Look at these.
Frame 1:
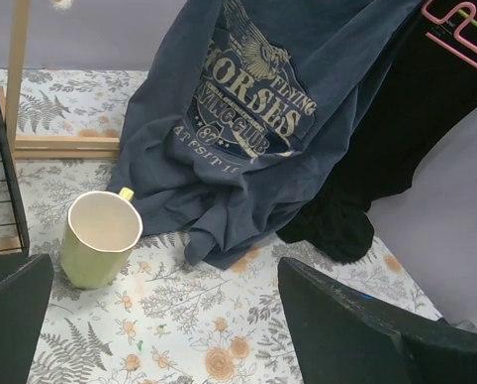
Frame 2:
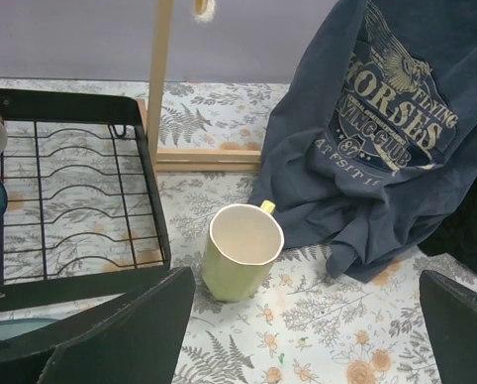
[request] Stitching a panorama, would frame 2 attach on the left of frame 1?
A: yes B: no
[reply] A
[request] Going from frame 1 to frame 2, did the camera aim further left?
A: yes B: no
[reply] A
